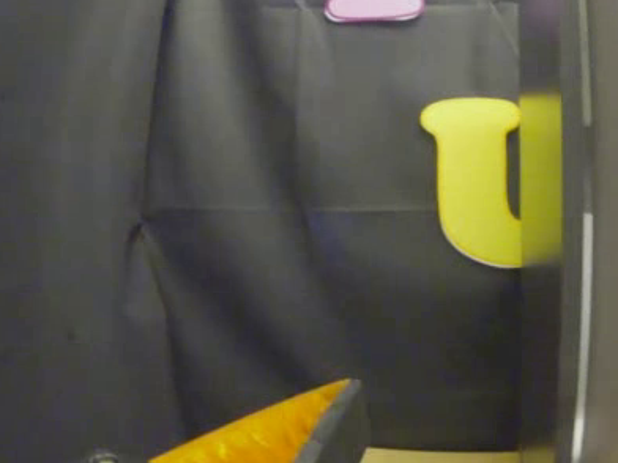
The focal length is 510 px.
(1) Distance, the spot at [202, 70] to the spot at [197, 366] in m? Leave out the unit.
Solution: 0.651
(2) quick q: the spot at [596, 265] farther from cam than the spot at [202, 70]? Write 1 for yes and 0 for no.
Solution: 0
(3) Out of the spot at [560, 339] and the spot at [271, 103], which one is the farther away?
Solution: spot at [271, 103]
(4) What's the straight distance from the spot at [596, 265] over to the spot at [584, 347] in m? Leave out the unit.
Solution: 0.078
(5) What's the distance to the spot at [197, 366] from the camera position in m? Leave out the unit.
Solution: 0.983
(6) How far does the camera sit from the spot at [333, 106] in m? Leave out the unit.
Solution: 0.919
(7) i need the depth for the spot at [584, 347]
[m] Leave out the unit.
Solution: 0.340
